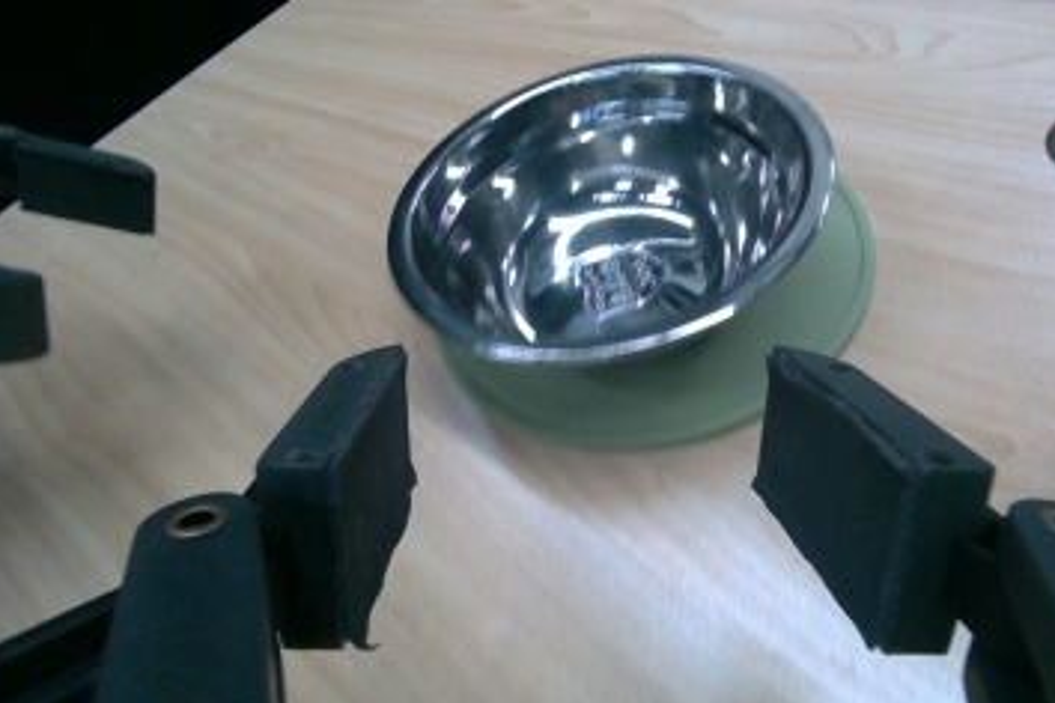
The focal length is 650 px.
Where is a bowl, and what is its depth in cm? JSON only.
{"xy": [615, 204], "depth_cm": 24.4}
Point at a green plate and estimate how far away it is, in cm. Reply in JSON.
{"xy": [660, 400], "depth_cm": 20.2}
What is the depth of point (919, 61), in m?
0.27
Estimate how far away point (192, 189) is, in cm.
37.9
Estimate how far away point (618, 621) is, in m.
0.17
